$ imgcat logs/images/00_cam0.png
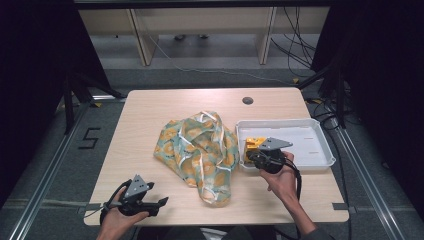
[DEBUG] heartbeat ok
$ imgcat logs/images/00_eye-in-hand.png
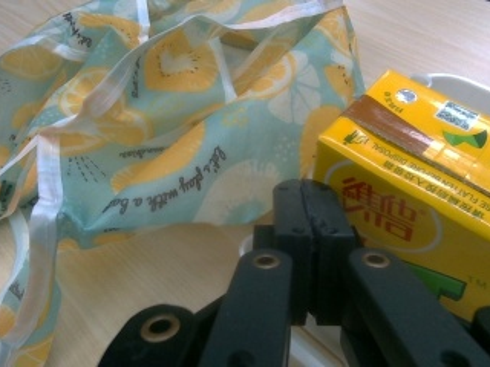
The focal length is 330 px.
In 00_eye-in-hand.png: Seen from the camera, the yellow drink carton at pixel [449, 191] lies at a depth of 9 cm.
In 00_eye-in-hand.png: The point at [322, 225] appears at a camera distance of 8 cm.
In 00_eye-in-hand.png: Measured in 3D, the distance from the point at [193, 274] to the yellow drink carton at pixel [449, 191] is 14 cm.
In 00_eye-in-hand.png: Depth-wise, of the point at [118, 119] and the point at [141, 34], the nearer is the point at [118, 119].
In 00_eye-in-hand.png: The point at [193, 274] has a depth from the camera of 18 cm.
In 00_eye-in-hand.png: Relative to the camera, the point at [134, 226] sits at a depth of 12 cm.
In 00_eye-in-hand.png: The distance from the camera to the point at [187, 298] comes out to 18 cm.
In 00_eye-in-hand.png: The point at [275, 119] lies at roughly 15 cm from the camera.
